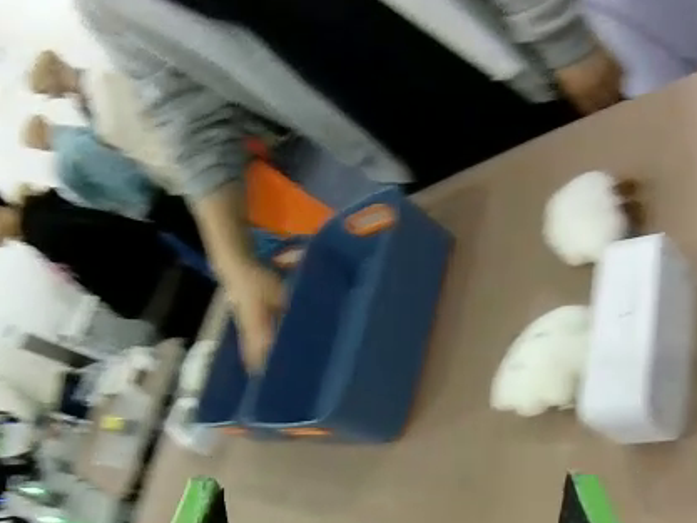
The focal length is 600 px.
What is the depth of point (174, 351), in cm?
189.3
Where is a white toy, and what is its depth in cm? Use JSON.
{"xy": [540, 371], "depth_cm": 44.7}
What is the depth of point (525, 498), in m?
0.456
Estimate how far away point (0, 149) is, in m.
3.943
